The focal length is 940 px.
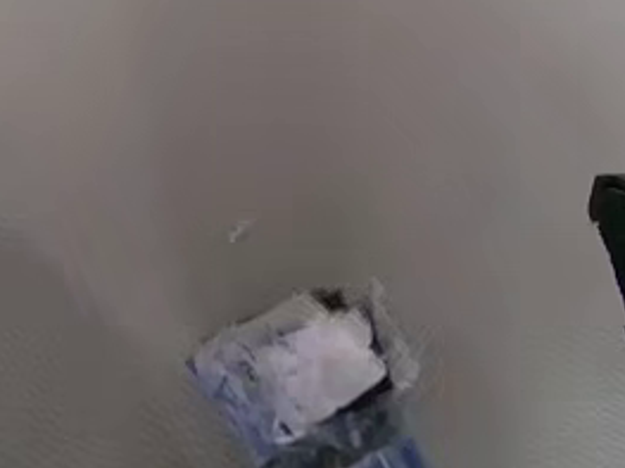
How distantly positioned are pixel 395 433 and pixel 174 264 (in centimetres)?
3.4

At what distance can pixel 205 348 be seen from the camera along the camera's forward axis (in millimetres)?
112

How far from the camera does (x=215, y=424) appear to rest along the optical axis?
0.117 m

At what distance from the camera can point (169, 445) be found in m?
0.116

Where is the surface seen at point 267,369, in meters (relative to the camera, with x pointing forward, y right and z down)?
(0.107, -0.005, 0.015)

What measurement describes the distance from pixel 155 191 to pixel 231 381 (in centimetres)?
2.7

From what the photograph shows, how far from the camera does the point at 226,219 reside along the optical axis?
121 millimetres

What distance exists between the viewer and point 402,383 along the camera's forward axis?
121 mm

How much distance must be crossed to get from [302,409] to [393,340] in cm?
2.0

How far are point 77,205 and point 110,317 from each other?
0.048 ft

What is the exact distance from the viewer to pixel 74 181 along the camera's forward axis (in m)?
0.118

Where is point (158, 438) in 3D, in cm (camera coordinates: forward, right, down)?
(11.5, -1.9, 2.5)

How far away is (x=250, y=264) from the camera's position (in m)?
0.120

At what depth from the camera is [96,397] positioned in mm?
114

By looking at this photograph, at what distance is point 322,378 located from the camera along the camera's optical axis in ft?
0.350

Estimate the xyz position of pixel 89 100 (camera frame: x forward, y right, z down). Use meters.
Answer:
(0.120, -0.029, -0.017)

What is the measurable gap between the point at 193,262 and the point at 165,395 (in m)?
0.017
